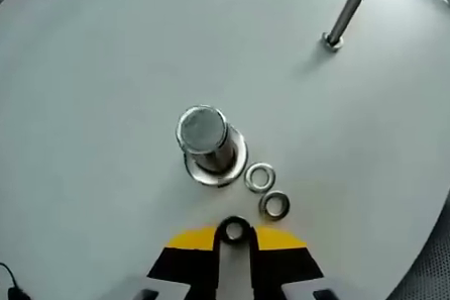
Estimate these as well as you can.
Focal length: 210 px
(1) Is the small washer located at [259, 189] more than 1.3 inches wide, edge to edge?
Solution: no
